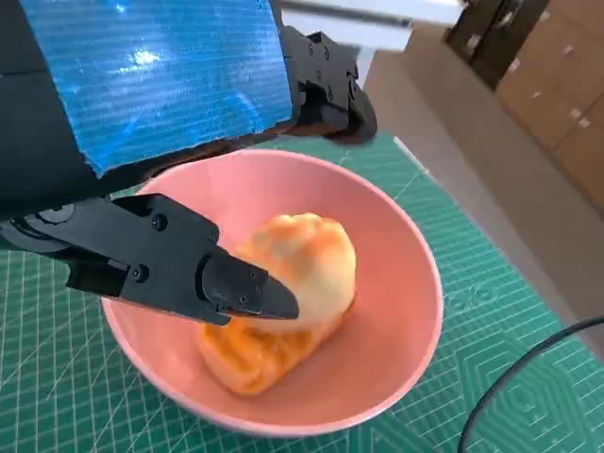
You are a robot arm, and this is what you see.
line length the spot at pixel (575, 149) to the bowl near (396, 311) ... 242 cm
depth at the bowl near (396, 311) ... 25 cm
depth to the spot at pixel (452, 426) ... 27 cm
closest between the spot at pixel (577, 435) and the spot at pixel (543, 122) ... the spot at pixel (577, 435)
camera-to-spot at pixel (588, 49) distance ... 204 cm
